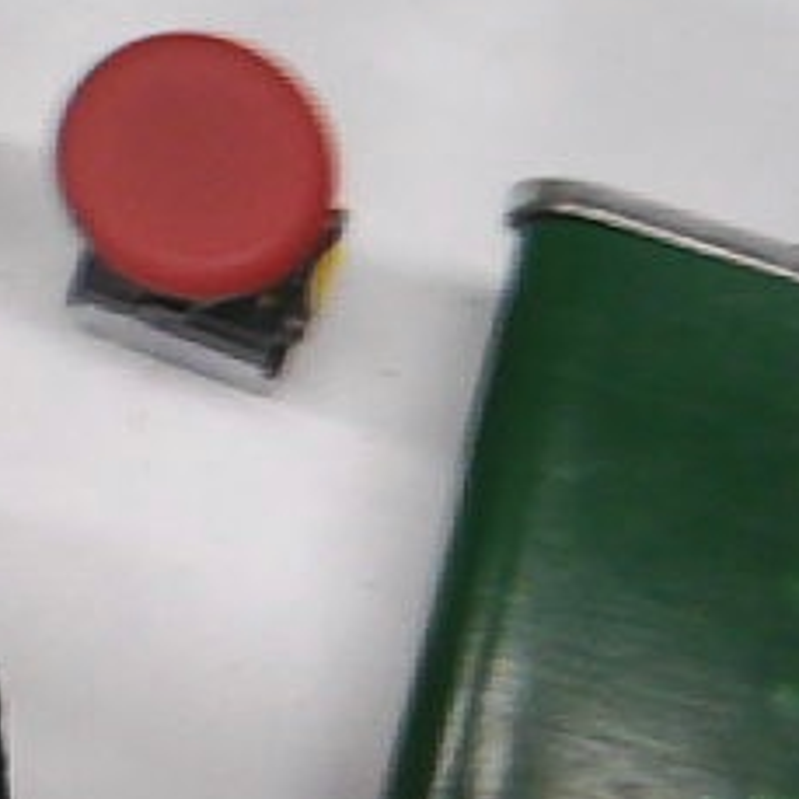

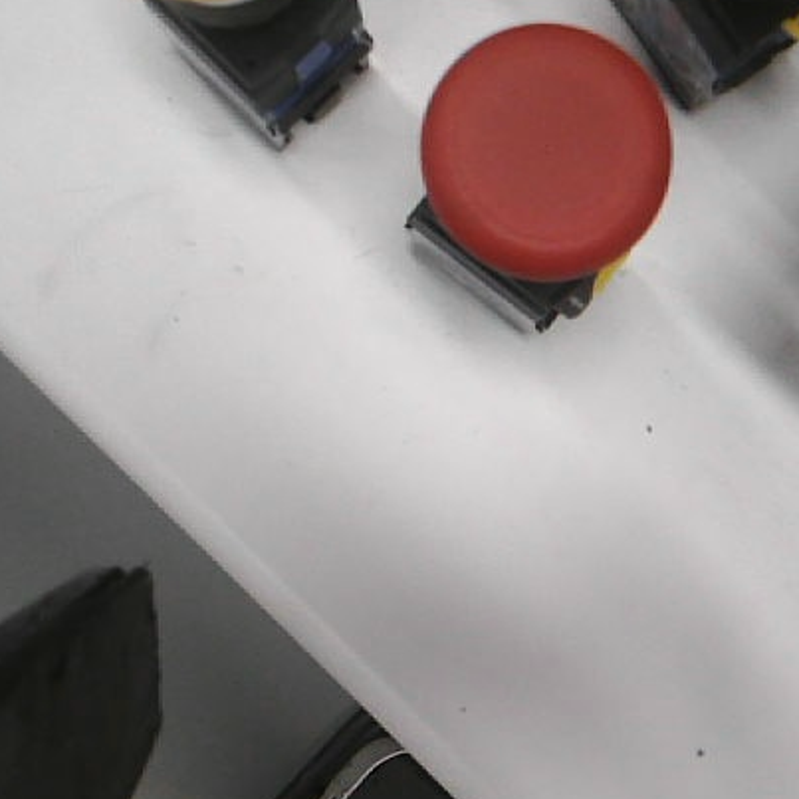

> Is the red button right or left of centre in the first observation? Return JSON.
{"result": "left"}
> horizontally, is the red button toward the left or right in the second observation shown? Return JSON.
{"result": "right"}
